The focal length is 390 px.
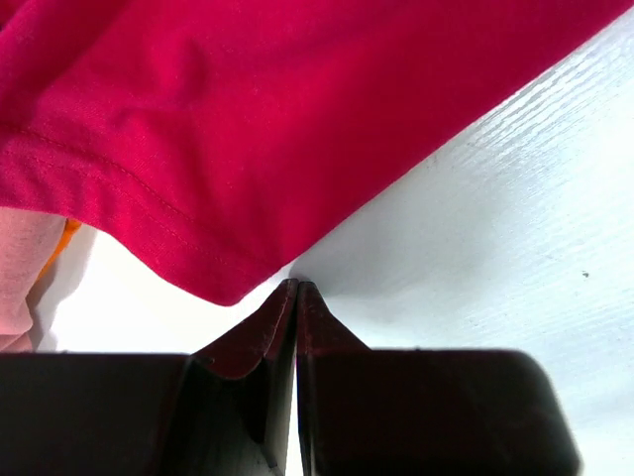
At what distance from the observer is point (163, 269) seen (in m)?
0.12

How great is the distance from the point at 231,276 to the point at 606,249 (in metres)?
0.11

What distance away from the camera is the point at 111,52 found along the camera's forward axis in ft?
0.29

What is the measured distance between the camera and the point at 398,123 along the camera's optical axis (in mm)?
99

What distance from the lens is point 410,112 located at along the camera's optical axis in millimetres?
97

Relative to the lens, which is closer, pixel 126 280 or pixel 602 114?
pixel 602 114

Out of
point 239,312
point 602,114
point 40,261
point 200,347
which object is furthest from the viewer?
point 200,347

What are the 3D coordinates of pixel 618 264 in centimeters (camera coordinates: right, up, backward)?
(9.1, -0.6, -11.4)

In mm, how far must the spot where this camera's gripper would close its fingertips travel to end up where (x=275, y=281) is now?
10

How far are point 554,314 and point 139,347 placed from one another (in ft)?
0.63

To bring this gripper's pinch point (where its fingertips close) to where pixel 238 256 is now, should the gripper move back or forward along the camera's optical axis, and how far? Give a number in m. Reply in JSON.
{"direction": "back", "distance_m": 0.024}

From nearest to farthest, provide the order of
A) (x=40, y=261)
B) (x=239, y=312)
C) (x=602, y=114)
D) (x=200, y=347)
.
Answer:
(x=602, y=114), (x=40, y=261), (x=239, y=312), (x=200, y=347)

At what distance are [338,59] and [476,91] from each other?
3.4 centimetres

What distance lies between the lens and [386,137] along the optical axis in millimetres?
102

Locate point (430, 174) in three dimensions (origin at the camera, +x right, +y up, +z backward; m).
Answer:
(0.034, 0.020, -0.112)

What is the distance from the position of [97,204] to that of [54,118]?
2.5 cm

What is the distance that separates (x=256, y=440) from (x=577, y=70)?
0.341 ft

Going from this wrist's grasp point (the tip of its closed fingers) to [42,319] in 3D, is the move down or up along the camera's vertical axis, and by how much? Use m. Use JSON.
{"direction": "down", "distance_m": 0.025}

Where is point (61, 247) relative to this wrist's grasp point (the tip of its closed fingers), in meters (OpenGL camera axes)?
(-0.094, 0.016, -0.001)

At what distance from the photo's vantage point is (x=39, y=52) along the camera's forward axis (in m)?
0.08

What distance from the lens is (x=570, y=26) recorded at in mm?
82

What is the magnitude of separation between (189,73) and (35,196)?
52 millimetres

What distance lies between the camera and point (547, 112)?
0.10 m

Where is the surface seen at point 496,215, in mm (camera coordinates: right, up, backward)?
(54, 9, -114)

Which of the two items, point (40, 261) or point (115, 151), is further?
point (40, 261)

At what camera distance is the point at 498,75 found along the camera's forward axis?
0.295ft

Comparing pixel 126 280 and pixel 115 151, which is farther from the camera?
pixel 126 280
